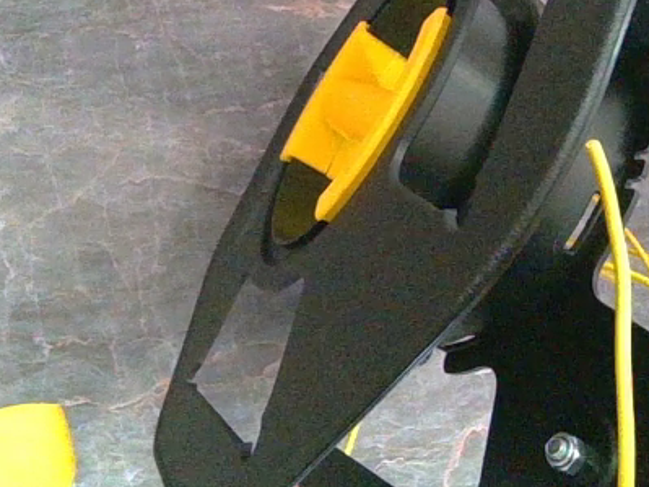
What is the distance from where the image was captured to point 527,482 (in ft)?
0.493

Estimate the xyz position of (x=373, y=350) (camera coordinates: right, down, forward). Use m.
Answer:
(0.009, 0.019, 0.115)

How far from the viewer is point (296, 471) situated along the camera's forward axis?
12.2 centimetres

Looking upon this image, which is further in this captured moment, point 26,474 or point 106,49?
point 106,49

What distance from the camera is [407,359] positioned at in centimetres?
10.4

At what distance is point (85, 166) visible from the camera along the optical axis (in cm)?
30.6

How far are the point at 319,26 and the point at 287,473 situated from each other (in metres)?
0.276

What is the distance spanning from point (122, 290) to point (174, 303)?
0.025 meters

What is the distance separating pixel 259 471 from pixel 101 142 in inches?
8.55

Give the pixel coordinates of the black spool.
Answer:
(392, 245)

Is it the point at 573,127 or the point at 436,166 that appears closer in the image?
the point at 573,127

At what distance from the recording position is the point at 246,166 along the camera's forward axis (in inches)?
13.06

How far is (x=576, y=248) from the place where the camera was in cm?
17.0

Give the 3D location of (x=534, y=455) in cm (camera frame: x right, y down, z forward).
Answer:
(5.0, 5.0, 15.2)

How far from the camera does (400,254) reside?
120 millimetres

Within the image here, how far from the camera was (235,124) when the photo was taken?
330mm

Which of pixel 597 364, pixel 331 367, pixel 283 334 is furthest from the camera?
pixel 283 334

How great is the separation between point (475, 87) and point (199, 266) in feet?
0.655
